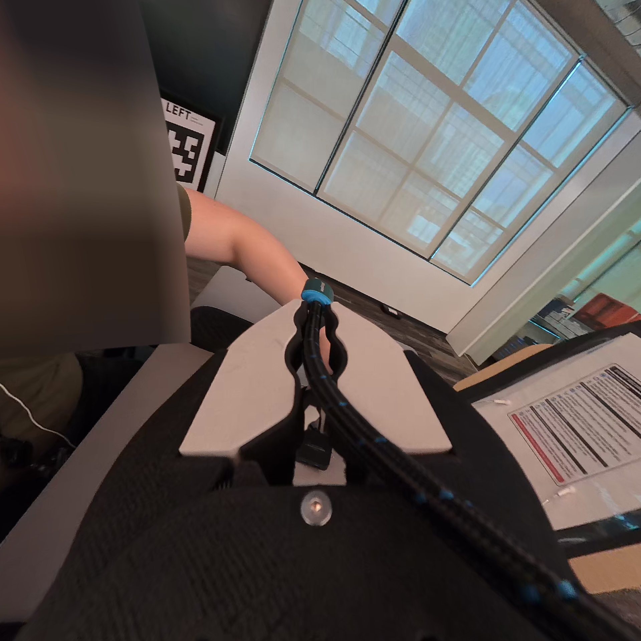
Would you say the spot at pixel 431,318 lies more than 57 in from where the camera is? Yes.
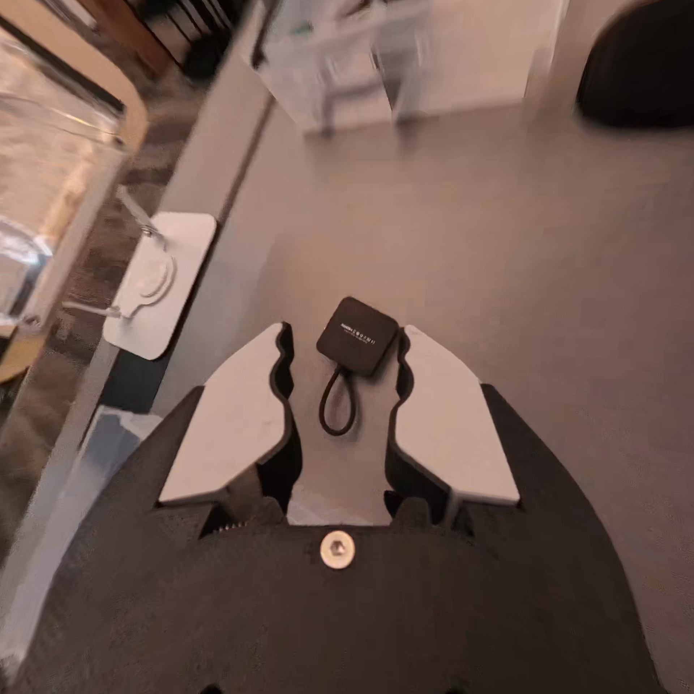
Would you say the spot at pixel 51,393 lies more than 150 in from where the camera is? No.
